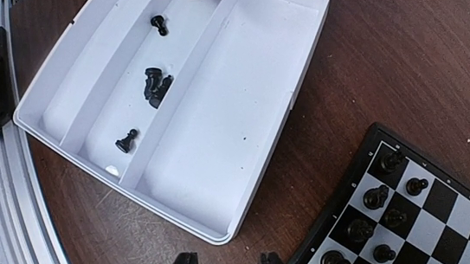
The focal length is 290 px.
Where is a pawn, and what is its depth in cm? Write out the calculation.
Location: (125, 138)
Endpoints: (121, 150), (131, 129)
Span in the image = √((131 - 121)² + (150 - 129)²) = 23 px
Physical span ≈ 2.3 cm
Distance from the camera = focal length · physical span / span in the image = 290 · 2.3 / 23 = 29.0 cm
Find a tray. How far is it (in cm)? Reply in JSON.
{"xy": [235, 78], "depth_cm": 29.1}
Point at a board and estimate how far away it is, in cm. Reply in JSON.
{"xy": [461, 233], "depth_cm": 18.6}
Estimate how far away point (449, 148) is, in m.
0.232
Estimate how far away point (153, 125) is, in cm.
26.4
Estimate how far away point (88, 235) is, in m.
0.254
